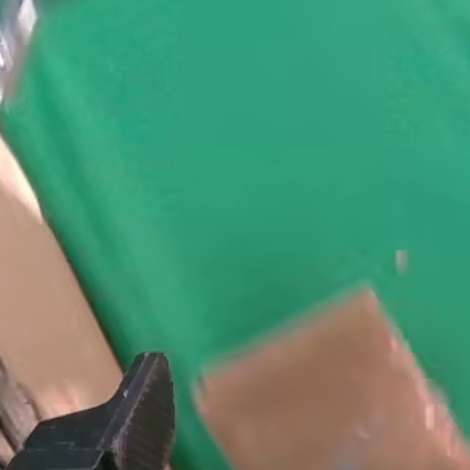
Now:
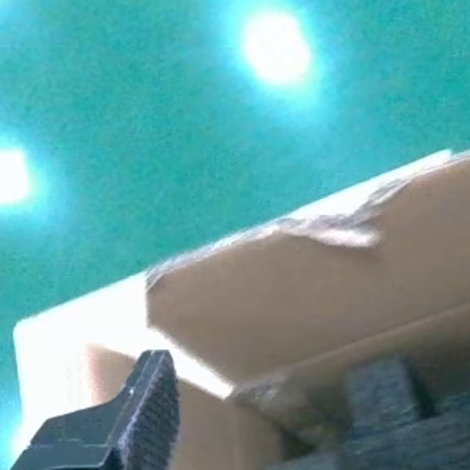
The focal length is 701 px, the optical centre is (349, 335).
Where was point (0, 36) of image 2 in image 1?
out of view
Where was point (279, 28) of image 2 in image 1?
out of view
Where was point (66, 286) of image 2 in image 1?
out of view
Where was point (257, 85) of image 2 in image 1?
out of view
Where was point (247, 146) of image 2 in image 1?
out of view
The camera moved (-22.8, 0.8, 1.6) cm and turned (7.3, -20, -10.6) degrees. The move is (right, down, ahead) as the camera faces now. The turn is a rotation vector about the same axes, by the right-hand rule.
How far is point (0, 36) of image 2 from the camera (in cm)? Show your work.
In image 1: out of view, so can't triangulate
Depth ~ 58.0 cm
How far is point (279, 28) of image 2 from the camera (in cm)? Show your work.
In image 1: out of view, so can't triangulate
Depth ~ 52.4 cm
